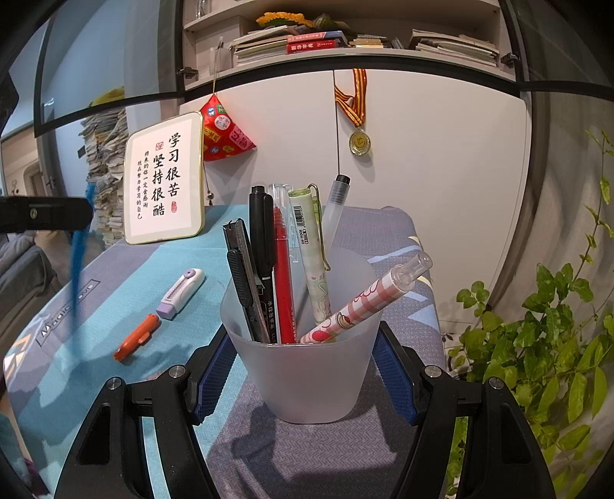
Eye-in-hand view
Operator: camera to point (440, 320) distance pls
Robot: About 28.2 in
Operator: Point (416, 162) further away than point (305, 428)? Write 1 for yes and 0 for no.
Robot: 1
Operator: What's nearer the camera in this picture, point (143, 227) or point (335, 137)?
Robot: Point (143, 227)
